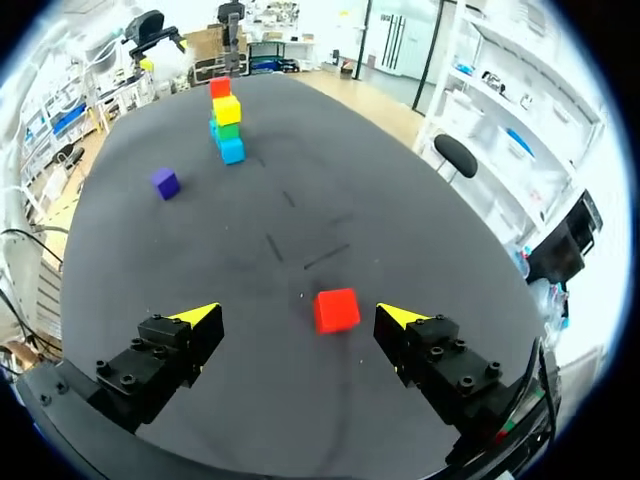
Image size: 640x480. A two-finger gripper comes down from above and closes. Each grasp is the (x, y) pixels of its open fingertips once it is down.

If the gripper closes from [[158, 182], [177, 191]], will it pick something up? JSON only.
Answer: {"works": true}

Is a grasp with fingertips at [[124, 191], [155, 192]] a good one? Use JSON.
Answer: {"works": false, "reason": "finger_hits_object"}

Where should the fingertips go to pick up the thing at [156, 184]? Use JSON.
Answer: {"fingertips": [[146, 190], [186, 192]]}

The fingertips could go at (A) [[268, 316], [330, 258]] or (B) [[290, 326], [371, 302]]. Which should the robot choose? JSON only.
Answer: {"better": "B", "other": "misses"}

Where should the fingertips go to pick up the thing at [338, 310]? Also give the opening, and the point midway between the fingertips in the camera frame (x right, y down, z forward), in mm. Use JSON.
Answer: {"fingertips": [[303, 320], [361, 310]], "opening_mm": 52, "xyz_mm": [23, 71, 172]}

